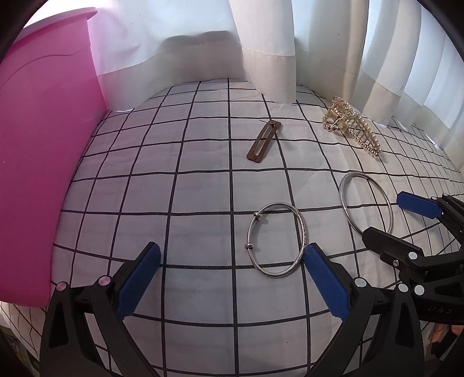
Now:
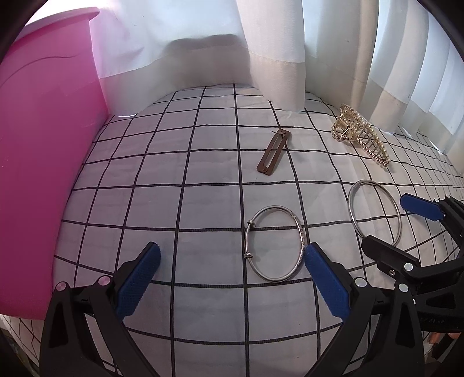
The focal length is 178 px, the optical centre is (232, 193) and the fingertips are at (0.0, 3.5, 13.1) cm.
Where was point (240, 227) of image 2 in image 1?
[229, 210]
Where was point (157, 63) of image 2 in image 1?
[153, 60]
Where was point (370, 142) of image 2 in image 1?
[361, 133]
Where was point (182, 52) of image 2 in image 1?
[178, 48]
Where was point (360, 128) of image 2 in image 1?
[351, 118]
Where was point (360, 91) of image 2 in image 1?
[352, 83]
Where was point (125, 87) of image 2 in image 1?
[122, 83]
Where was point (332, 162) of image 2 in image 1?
[322, 151]
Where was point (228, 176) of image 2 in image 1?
[219, 163]
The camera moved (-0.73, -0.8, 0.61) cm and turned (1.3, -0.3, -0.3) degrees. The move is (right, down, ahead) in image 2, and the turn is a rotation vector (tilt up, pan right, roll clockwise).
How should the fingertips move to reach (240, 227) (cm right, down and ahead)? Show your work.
In image 1: (229, 210)
Lens distortion: small
With the camera's turn undone = (229, 210) rotated by (-1.3, 0.3, 0.3) degrees = (230, 214)
Shift in y = 214 − 227 = -13 px
Pixels from centre = 214 − 193 = 21 px
Depth = (focal length × move down − pixels from centre × move ahead) ÷ shift = (178 × (-0.8) − 21 × 0.61) ÷ (-13) = (-142.4 − 12.81) ÷ (-13) = -155.21 ÷ (-13) = 11.9 cm
Right of the camera = (x − centre x) × depth ÷ focal length = (240 − 232) × 11.9 ÷ 178 = 0.5 cm
Down from the camera = (y − centre y) × depth ÷ focal length = (227 − 193) × 11.9 ÷ 178 = 2.3 cm
Offset = (right, down, depth) − fingertips = (0.5, 2.3, 11.9) − (0.0, 3.5, 13.1) = (0.5, -1.2, -1.2) cm
Is that point where the fingertips would close? maybe
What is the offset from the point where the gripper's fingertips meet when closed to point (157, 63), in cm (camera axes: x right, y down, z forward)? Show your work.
In image 1: (153, 60)
Lens distortion: too large to triangulate
Estimated depth ≈ 18.6 cm
Right of the camera ≈ -10.7 cm
Down from the camera ≈ -18.4 cm
Offset = (right, down, depth) − fingertips = (-10.7, -18.4, 18.6) − (0.0, 3.5, 13.1) = (-10.7, -21.9, 5.5) cm
Is that point where the fingertips would close? no
